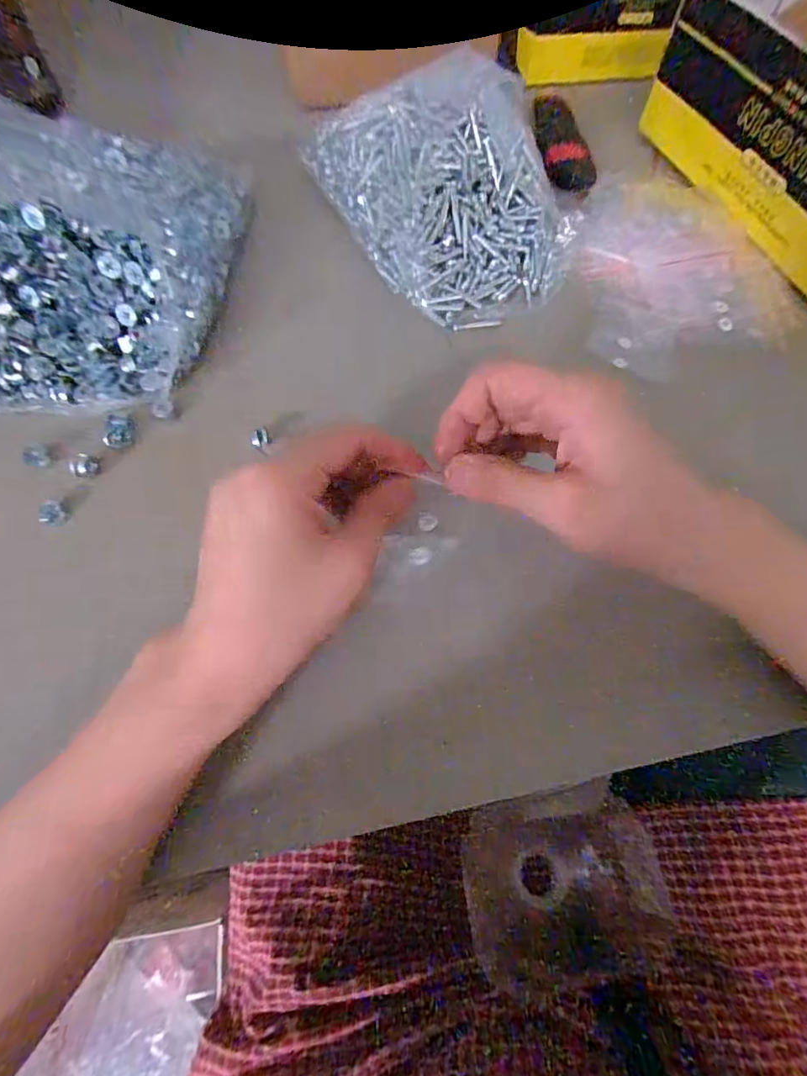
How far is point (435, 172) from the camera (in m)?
0.334
